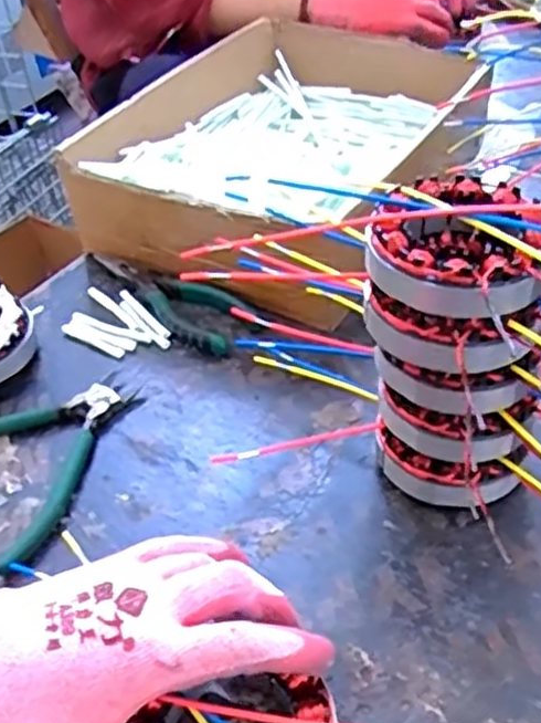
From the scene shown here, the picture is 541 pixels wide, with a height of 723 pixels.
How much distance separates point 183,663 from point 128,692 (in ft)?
0.072

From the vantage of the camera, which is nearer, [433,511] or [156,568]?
[156,568]

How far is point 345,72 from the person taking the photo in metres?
0.768

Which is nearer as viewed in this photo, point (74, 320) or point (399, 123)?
point (74, 320)

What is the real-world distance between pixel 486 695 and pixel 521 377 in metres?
0.149

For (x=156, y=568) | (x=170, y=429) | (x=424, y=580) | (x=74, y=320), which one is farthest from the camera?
(x=74, y=320)

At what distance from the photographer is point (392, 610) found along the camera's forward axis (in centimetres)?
38.8

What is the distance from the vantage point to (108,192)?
1.898 ft

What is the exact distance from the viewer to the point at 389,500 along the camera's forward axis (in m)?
0.442

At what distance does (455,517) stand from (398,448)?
5.0cm

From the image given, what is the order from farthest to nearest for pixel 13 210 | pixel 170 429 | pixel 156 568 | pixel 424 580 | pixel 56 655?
pixel 13 210 > pixel 170 429 > pixel 424 580 > pixel 156 568 > pixel 56 655

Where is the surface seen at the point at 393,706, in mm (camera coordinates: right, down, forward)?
(56, 157, 353)

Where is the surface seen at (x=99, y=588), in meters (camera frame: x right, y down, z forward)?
(-0.068, 0.091, 0.317)

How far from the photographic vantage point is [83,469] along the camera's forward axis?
18.45 inches

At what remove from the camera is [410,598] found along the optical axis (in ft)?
1.288

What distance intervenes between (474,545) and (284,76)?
53.5 centimetres

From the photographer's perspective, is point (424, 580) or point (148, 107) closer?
point (424, 580)

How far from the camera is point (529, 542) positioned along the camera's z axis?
0.412 metres

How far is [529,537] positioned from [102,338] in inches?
12.25

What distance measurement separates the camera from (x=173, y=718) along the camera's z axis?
341 millimetres

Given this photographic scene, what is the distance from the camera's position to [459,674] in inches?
14.20

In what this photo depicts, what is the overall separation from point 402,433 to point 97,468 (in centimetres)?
18.4

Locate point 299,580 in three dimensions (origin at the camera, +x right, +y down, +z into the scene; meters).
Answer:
(0.015, 0.113, 0.404)
